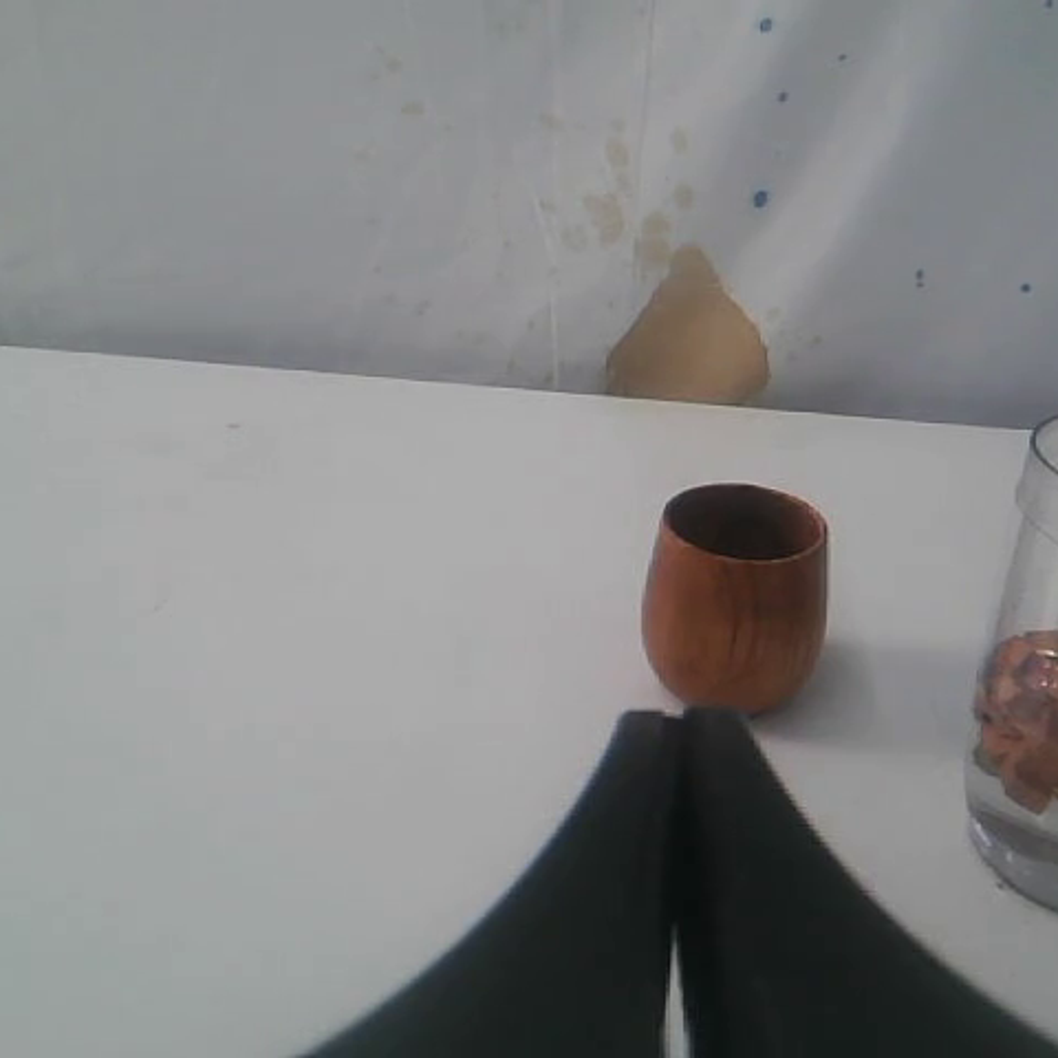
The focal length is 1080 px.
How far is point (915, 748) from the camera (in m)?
0.428
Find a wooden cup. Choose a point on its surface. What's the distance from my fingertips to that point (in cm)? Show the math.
Where the fingertips would meet: pixel (678, 770), depth ≈ 12.0 cm
Wooden cup: pixel (737, 583), depth ≈ 39.7 cm
Forward = object depth - fingertip depth = 39.7 - 12.0 = 27.7 cm
Right of the fingertips ≈ 2.5 cm
Down from the fingertips ≈ 0.5 cm
Distance = sqrt(forward^2 + right^2 + down^2) = sqrt(27.7^2 + 2.5^2 + 0.5^2) = 27.8 cm
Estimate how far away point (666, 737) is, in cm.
10.7
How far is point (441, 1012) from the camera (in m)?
0.064
